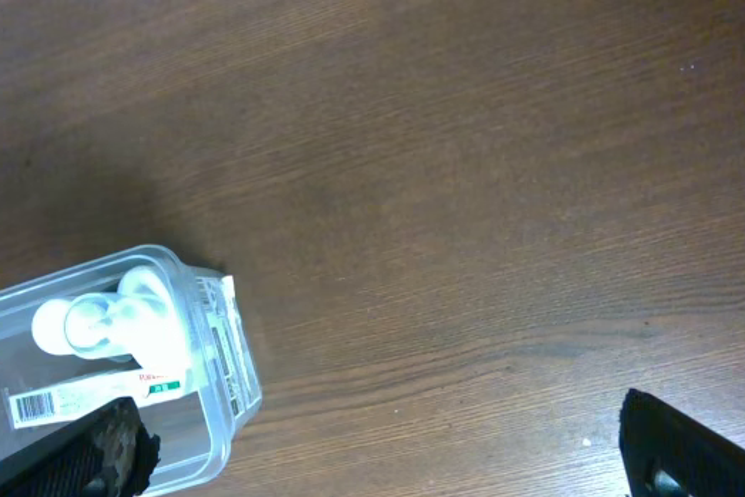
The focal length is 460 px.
| the barcode at (36,405) left or right of hand | left |
| end effector approach offset of the barcode at (36,405) | 16 cm |
